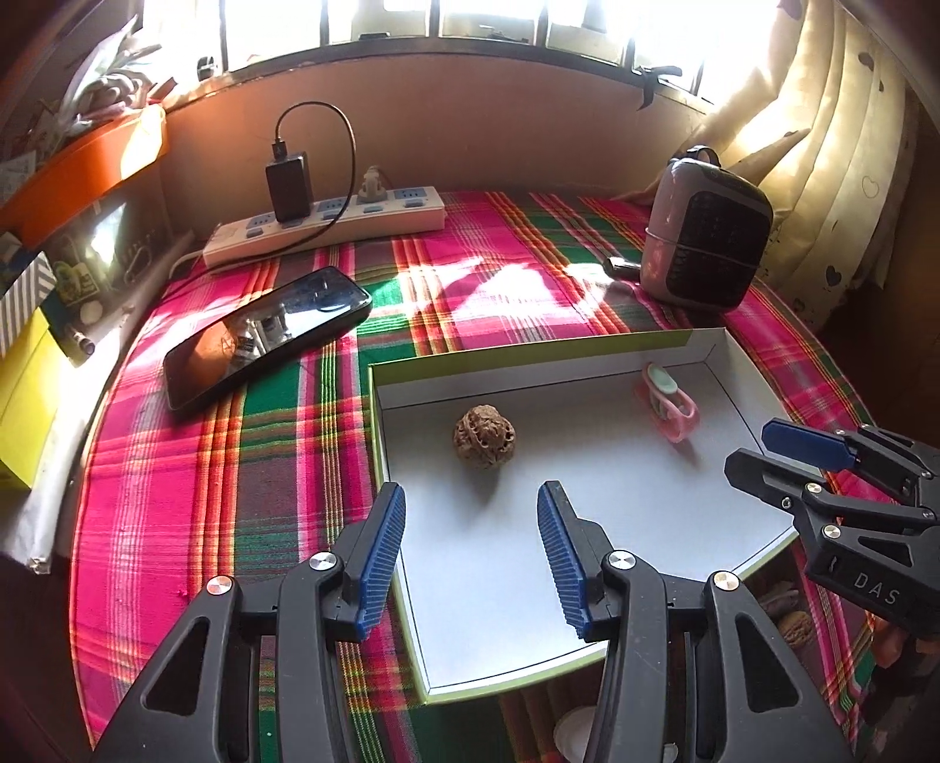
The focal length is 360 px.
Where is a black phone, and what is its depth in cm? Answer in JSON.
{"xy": [268, 335], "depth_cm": 21.4}
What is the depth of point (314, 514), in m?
0.157
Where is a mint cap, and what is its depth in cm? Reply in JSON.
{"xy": [668, 399], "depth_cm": 18.6}
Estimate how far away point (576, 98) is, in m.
0.351
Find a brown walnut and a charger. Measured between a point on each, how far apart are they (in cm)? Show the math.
Brown walnut: at (483, 438), depth ~ 15.8 cm
Charger: at (329, 226), depth ~ 29.6 cm
Gap in the image plane ~ 22.7 cm
Depth gap = 29.6 - 15.8 = 13.8 cm
Distance = sqrt(gap in the image plane**2 + depth gap**2) = sqrt(22.7**2 + 13.8**2) = 26.6 cm
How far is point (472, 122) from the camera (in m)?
0.372
